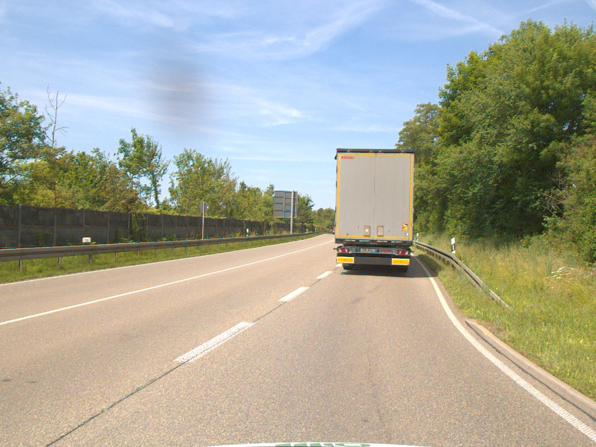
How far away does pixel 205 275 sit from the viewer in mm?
18982

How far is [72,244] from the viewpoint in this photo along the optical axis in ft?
73.5

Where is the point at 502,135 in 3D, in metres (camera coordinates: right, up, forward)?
(10.49, 4.30, 30.92)

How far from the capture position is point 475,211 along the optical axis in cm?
3968

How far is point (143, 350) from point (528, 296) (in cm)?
985

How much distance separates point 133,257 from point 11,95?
7.43m

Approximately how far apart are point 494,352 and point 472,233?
36.3 meters

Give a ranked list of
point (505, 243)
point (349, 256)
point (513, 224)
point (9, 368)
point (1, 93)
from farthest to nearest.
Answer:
point (513, 224) → point (505, 243) → point (1, 93) → point (349, 256) → point (9, 368)

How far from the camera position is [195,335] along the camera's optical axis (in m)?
8.47

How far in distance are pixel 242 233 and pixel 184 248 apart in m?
17.6

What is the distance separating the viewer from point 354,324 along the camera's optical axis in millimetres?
9691

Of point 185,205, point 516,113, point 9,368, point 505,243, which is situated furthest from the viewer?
point 185,205

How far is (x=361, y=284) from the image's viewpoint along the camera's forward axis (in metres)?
16.6

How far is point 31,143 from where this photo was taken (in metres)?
22.1

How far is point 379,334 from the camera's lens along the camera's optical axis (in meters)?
8.83

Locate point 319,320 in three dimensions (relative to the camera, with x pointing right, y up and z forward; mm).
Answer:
(355, -1543, 10090)

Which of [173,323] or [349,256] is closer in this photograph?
[173,323]

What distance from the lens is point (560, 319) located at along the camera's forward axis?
10.1m

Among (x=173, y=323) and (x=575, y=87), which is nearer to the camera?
(x=173, y=323)

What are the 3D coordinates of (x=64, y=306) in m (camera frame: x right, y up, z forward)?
(-4.40, -1.50, 11.29)

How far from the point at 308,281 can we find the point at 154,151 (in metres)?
36.1

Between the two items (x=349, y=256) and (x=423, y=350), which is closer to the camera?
(x=423, y=350)

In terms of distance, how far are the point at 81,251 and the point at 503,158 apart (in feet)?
66.6
